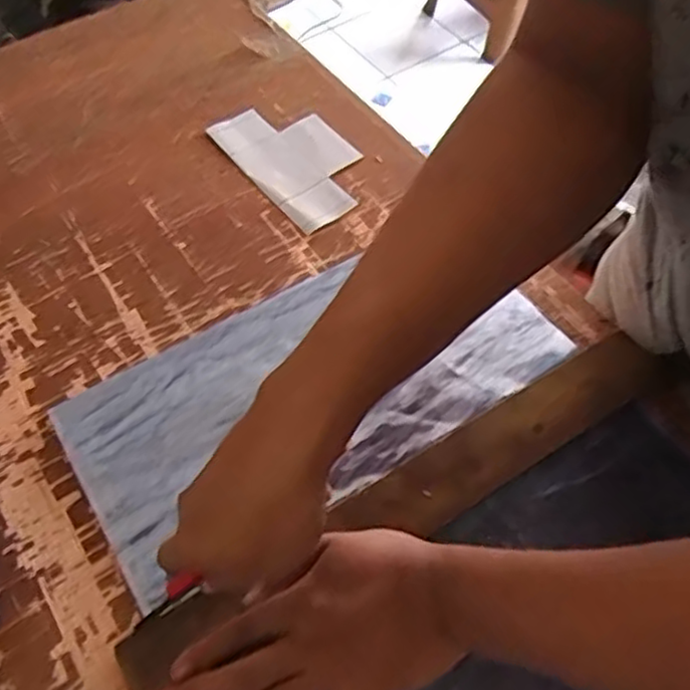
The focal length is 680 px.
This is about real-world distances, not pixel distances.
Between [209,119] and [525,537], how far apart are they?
0.485 m

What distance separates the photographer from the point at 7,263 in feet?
1.859

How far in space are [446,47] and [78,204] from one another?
1.853 m

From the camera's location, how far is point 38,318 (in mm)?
544

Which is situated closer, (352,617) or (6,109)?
(352,617)

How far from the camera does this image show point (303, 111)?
697 mm

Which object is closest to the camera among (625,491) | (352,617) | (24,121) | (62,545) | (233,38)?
(352,617)

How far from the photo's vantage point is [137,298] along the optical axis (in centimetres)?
56.2

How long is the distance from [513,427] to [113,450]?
0.291 metres

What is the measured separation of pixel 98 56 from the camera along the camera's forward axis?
2.366 feet

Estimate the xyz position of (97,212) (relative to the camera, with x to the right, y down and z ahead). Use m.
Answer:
(-0.232, -0.124, 0.606)

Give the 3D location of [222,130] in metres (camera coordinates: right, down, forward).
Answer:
(-0.126, -0.221, 0.672)

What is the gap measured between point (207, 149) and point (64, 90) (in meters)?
0.187

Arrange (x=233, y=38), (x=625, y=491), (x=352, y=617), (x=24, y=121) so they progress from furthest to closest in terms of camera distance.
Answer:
(x=233, y=38) → (x=24, y=121) → (x=625, y=491) → (x=352, y=617)

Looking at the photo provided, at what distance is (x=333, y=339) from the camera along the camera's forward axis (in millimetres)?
345

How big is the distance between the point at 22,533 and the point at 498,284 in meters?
0.354

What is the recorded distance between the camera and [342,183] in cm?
65.2

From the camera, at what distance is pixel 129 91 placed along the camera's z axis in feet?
2.282

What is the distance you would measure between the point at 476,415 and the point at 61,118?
19.95 inches

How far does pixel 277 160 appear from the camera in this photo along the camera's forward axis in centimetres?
66.1

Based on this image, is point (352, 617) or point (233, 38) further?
point (233, 38)

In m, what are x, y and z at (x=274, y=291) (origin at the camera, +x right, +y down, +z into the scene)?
(-0.061, -0.046, 0.577)
